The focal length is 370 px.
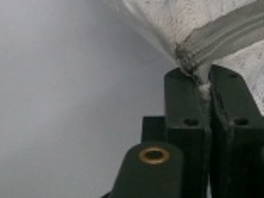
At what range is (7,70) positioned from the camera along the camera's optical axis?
141 millimetres

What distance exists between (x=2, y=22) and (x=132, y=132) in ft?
0.234

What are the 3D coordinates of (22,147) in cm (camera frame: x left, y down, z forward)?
(3.6, 1.6, 12.5)

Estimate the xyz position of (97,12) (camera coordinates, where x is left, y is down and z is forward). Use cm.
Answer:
(1.5, -3.8, 16.1)

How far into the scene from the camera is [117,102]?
0.138m

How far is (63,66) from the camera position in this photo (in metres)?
0.144

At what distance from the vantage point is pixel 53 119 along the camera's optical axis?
0.433 feet

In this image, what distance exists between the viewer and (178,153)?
0.074 meters

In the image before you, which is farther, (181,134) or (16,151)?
(16,151)

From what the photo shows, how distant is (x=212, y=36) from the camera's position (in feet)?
0.364

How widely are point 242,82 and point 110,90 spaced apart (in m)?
0.060

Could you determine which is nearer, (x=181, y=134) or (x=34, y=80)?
(x=181, y=134)

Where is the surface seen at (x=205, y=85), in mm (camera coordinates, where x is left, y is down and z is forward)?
(-21, -4, 101)

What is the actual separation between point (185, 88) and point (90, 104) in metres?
0.050

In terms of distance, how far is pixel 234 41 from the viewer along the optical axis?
0.118 metres

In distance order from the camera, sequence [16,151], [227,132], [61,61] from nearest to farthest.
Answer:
[227,132], [16,151], [61,61]

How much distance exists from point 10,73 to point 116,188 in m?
0.090

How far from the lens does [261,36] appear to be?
0.129 metres

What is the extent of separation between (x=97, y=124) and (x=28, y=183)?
0.030 metres

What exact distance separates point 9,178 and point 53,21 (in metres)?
0.068

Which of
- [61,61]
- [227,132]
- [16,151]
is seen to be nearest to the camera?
[227,132]

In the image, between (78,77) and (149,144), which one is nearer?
(149,144)

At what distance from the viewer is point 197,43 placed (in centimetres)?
10.7
